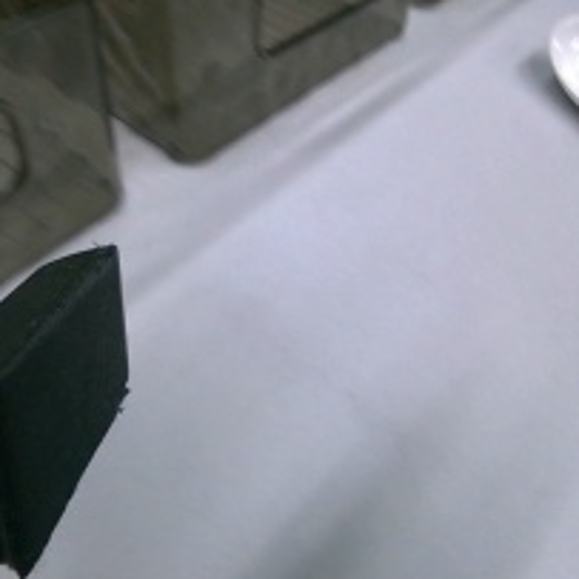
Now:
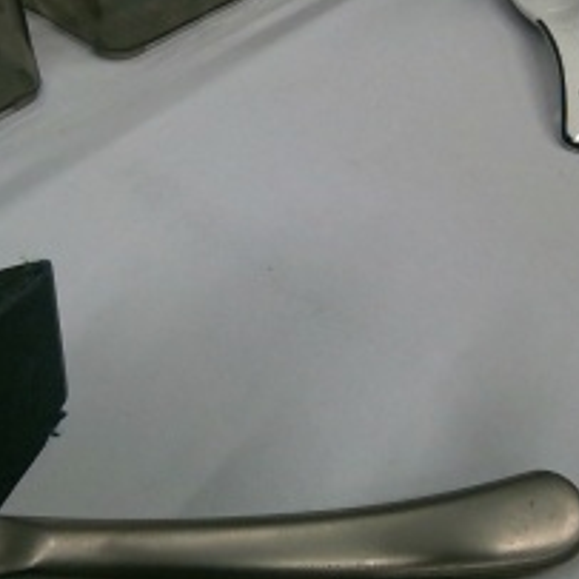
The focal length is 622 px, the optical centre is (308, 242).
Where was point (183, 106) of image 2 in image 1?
[258, 215]
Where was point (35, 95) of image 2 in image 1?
[118, 206]
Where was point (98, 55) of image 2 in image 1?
[174, 161]
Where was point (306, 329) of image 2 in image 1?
[388, 461]
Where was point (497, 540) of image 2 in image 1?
out of view
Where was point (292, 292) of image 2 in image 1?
[372, 420]
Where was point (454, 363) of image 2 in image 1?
[532, 499]
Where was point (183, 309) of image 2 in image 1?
[270, 438]
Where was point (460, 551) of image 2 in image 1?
out of view
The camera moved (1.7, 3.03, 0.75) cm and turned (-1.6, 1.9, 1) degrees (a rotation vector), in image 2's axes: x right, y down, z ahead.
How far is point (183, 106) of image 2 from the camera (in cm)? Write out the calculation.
Match in image 1: (258, 215)
Lens distortion: small
Without the rotation = (258, 215) rotated by (1.6, -1.9, -1) degrees = (236, 199)
Parallax in y = 199 − 106 = 93 px
Pixels from centre = 199 − 242 = -43 px
Depth = (focal length × move down − pixels from centre × move ahead) ÷ parallax = (622 × 3.03 − (-43) × 0.75) ÷ 93 = (1884.66 − (-32.25)) ÷ 93 = 1916.91 ÷ 93 = 20.6 cm
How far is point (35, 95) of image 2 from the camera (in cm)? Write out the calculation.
Match in image 1: (118, 206)
Lens distortion: small
Without the rotation = (118, 206) rotated by (1.6, -1.9, -1) degrees = (94, 192)
Parallax in y = 192 − 95 = 97 px
Pixels from centre = 192 − 242 = -50 px
Depth = (focal length × move down − pixels from centre × move ahead) ÷ parallax = (622 × 3.03 − (-50) × 0.75) ÷ 97 = (1884.66 − (-37.5)) ÷ 97 = 1922.16 ÷ 97 = 19.8 cm
